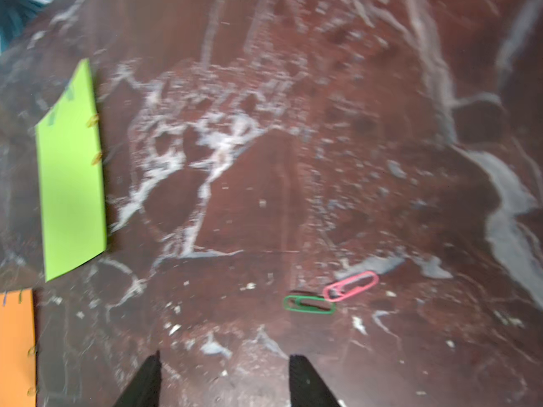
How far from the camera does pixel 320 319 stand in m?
0.163

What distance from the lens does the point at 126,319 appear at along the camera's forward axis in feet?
0.771

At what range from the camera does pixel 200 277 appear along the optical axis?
0.203m

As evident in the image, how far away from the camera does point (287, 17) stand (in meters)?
0.192

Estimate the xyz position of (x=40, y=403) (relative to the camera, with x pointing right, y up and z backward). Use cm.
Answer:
(-27.7, -22.5, -29.0)

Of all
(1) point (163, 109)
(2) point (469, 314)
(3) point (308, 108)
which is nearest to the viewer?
(2) point (469, 314)

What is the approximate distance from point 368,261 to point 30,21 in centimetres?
64.2

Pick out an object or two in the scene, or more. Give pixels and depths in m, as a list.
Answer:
- lime green sheet (72,189): 0.295 m
- green paperclip (308,304): 0.167 m
- pink paperclip (351,286): 0.158 m

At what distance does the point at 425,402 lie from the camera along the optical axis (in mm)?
140

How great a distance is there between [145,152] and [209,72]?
0.088 meters

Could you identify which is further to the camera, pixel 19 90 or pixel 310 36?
pixel 19 90

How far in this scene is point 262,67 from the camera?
197 mm

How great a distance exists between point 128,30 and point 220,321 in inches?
11.11

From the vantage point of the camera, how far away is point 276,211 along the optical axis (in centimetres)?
18.1

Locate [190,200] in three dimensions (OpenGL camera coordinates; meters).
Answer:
(-0.065, 0.003, -0.215)

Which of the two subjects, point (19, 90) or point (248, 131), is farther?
point (19, 90)

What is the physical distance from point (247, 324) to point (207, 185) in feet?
0.313

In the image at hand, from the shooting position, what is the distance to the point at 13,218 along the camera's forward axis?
373 mm
